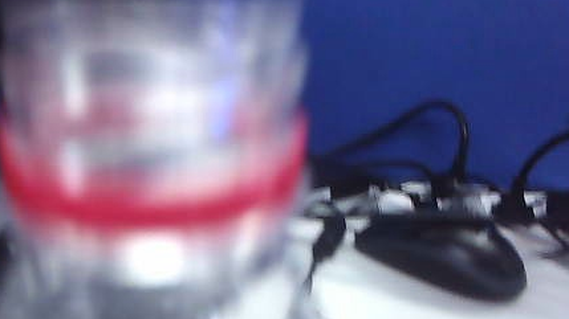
- Is the mouse wider than a width of 0.086 m? True or false?
- False.
- Which horizontal direction should the mouse be moved so that it is in the centre of the image, not off to one side?
- Left.
